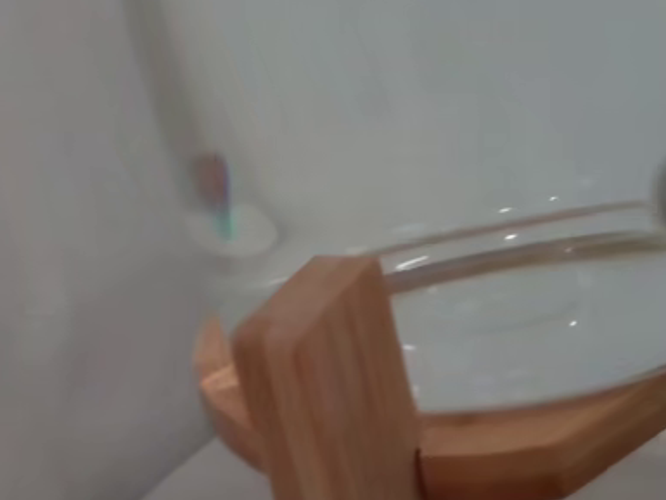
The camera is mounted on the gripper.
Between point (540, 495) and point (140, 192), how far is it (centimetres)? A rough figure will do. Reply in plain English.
The distance of point (140, 192) from point (540, 495) is about 25cm.
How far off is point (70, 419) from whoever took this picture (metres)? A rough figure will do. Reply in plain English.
In camera coordinates, point (70, 419) has a depth of 0.39m.
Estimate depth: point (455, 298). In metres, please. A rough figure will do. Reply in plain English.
Point (455, 298) sits 0.26m from the camera.
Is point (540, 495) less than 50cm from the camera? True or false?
True.
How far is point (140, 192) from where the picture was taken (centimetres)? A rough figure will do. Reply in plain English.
The distance from the camera to point (140, 192) is 41cm.
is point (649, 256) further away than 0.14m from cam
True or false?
True.
